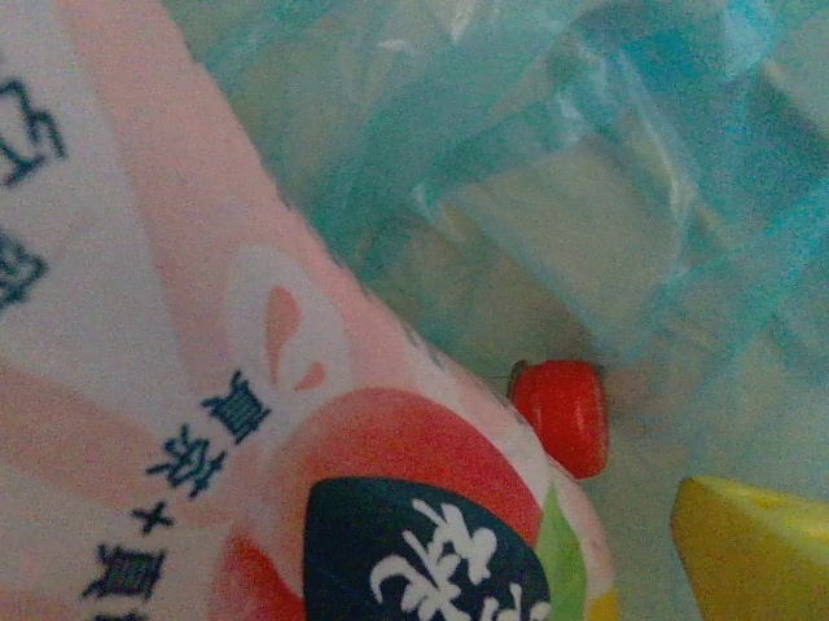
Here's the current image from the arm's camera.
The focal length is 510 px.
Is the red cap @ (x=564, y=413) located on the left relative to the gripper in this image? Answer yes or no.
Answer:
No
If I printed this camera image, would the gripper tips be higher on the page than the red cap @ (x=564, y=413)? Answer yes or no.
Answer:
No.
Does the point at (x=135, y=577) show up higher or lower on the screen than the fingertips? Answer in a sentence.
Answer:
In the 2D image, the point at (x=135, y=577) appears lower than the fingertips.
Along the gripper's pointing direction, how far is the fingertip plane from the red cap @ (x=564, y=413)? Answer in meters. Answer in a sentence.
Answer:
Along the tool axis, the red cap @ (x=564, y=413) sits beyond the tool tip by 0.034 m.
